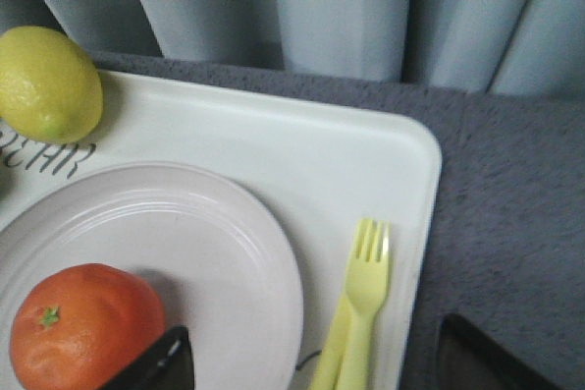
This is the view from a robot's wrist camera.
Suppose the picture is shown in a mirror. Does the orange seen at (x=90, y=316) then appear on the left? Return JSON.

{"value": "no"}

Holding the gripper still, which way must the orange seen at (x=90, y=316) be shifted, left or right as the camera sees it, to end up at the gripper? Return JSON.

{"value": "right"}

